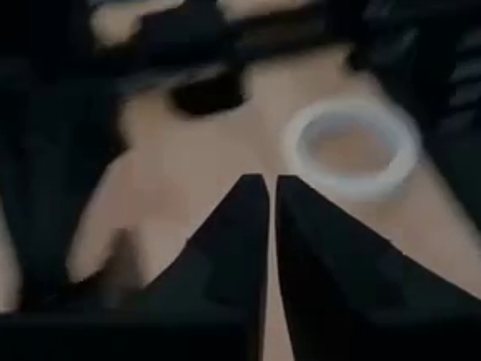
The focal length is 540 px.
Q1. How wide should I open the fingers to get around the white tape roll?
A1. The physical width of the white tape roll comes out to 11.6 centimetres.

